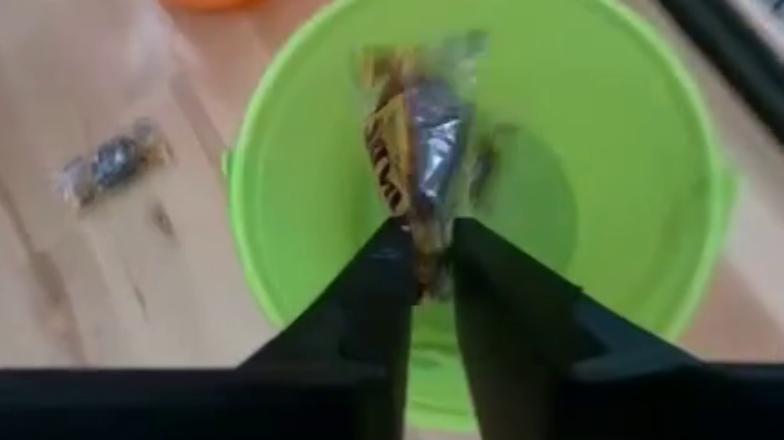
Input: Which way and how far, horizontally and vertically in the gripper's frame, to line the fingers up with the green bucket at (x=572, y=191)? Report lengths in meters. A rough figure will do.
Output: right by 0.08 meters, then down by 0.06 meters
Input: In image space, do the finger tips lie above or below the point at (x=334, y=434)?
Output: above
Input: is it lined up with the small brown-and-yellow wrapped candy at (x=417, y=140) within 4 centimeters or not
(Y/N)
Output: Y
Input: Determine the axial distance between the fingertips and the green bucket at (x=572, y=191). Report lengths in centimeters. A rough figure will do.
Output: 16 centimeters
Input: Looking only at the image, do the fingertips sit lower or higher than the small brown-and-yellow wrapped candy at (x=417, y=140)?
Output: lower
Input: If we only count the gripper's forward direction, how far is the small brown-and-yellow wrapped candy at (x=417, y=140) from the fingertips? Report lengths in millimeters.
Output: 7 millimeters
